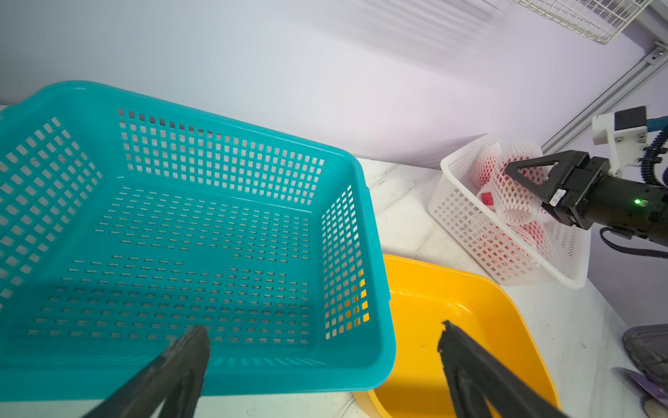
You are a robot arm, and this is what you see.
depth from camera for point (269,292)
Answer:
288 millimetres
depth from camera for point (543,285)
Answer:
480 millimetres
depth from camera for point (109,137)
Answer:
281 millimetres
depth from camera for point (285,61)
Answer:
383 millimetres
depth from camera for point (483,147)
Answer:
567 millimetres
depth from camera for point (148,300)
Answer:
244 millimetres
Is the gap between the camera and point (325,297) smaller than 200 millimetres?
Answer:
nope
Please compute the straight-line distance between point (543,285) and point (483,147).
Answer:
305 millimetres
